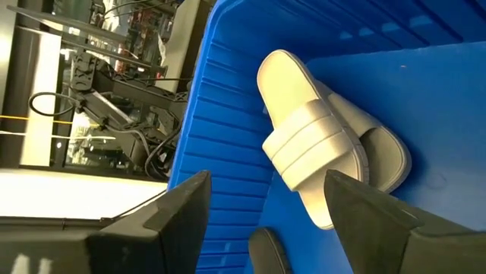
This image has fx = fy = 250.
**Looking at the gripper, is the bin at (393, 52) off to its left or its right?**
right

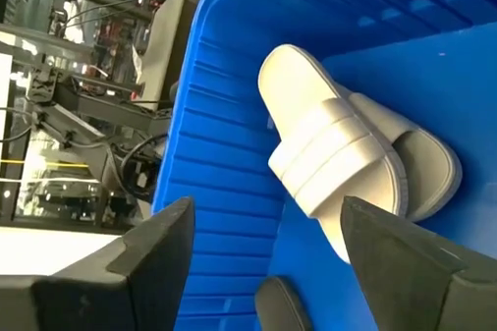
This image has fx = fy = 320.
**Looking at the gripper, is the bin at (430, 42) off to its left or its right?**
right

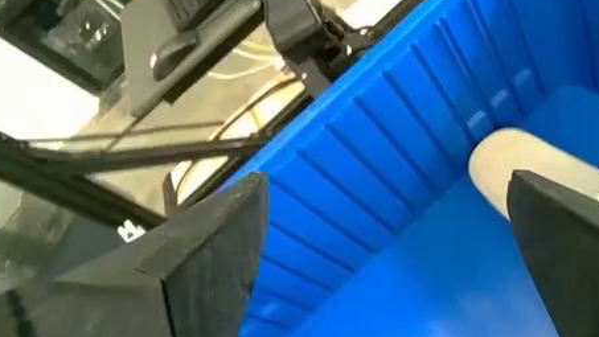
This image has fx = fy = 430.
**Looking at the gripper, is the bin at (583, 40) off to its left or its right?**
right

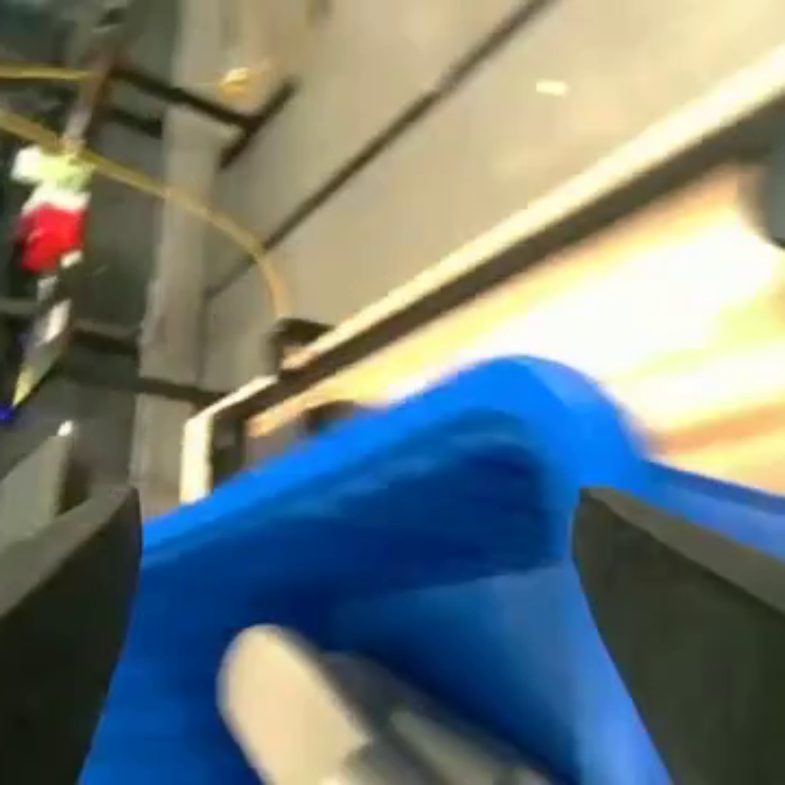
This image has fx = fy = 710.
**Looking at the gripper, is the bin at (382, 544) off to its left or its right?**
right

